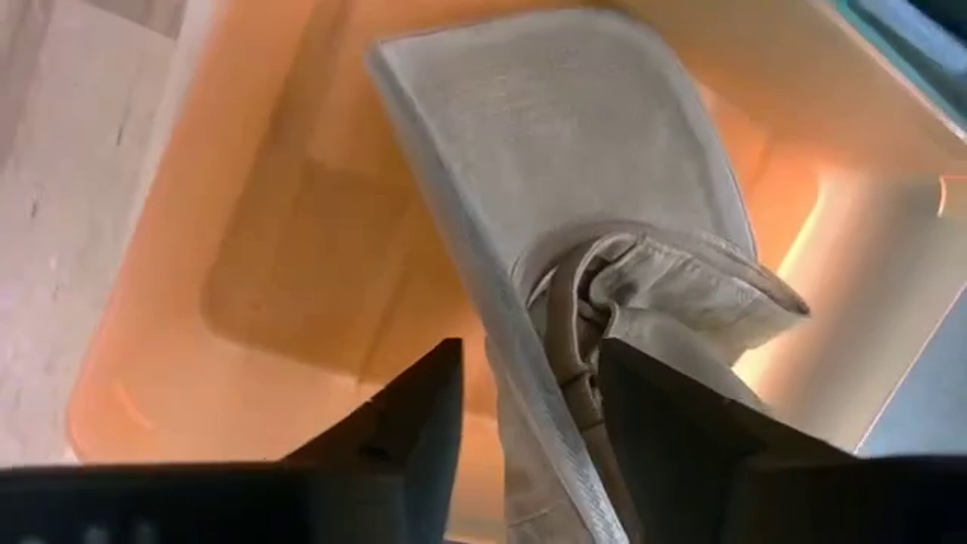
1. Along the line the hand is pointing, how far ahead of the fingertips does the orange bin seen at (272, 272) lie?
6.7 cm
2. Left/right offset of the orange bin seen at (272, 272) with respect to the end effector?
left 8.9 cm
